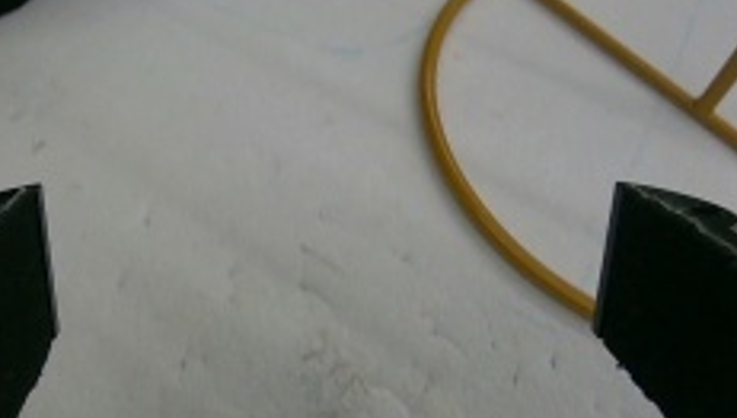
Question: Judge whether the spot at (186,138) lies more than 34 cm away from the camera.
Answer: Nope.

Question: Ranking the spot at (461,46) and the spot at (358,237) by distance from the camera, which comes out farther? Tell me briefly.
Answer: The spot at (461,46) is farther.

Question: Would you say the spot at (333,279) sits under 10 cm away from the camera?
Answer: Nope.

